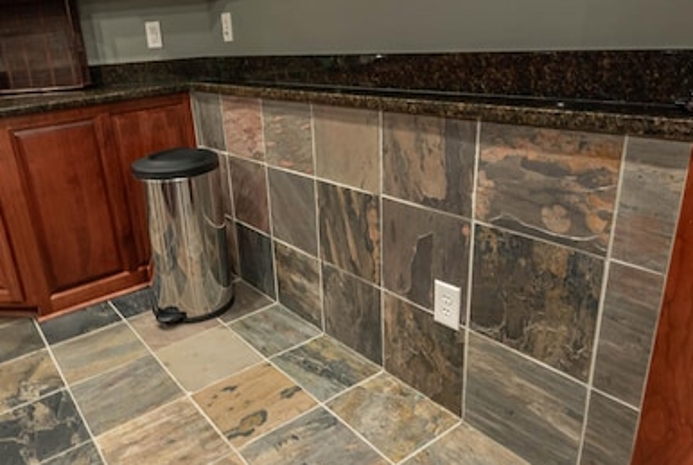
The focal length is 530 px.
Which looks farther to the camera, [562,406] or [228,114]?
[228,114]

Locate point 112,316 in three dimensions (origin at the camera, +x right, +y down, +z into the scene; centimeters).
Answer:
(-96, 34, 206)

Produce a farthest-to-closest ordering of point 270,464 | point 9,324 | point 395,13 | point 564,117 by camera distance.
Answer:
point 9,324
point 395,13
point 270,464
point 564,117

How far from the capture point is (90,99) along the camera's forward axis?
1.97 m

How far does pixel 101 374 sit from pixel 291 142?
3.31 ft

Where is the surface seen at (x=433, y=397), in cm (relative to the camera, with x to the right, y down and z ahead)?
(24, 47, 158)

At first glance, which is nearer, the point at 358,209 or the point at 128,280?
the point at 358,209

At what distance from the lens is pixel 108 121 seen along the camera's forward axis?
80.3 inches

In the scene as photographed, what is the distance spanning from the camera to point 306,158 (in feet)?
5.77

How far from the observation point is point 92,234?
2113 millimetres

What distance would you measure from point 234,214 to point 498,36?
4.22 feet

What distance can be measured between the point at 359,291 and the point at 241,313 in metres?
0.60

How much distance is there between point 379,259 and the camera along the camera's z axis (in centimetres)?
162

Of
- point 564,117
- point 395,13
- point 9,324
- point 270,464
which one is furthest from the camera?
point 9,324

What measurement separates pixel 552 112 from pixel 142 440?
4.23ft

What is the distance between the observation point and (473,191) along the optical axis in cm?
131

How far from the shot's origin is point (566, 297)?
119cm

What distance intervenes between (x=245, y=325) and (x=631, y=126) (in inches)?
56.3

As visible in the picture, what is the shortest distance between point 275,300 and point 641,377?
4.43ft

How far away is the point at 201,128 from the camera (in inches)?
88.9

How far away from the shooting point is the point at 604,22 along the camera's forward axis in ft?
3.88

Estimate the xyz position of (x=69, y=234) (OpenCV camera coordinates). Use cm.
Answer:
(-115, 1, 205)

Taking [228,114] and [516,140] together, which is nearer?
[516,140]
